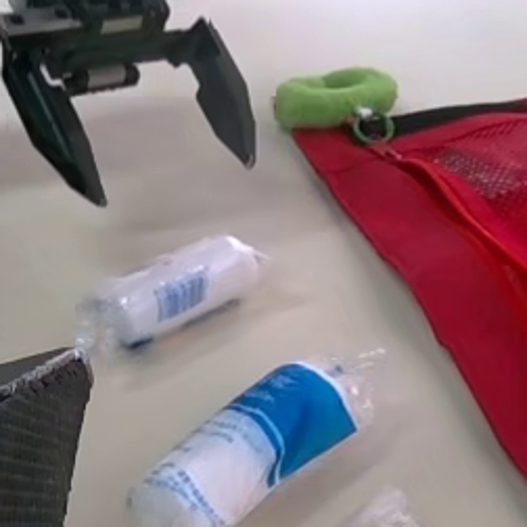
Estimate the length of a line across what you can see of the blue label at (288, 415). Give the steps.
True span ≈ 3.2 cm
Opposite edges: (264, 379), (315, 456)
Span in the image = √((315 − 264)² + (456 − 379)²) = 92 px
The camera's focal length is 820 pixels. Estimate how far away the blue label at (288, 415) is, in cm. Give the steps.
Depth = focal length × true span ÷ span in the image = 820 × 3.2 ÷ 92 = 28.5 cm
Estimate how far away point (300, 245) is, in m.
0.392
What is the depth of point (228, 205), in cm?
42.0
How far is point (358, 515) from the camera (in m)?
0.274
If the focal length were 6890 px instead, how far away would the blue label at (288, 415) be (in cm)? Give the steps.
Depth = focal length × true span ÷ span in the image = 6890 × 3.2 ÷ 92 = 239.7 cm
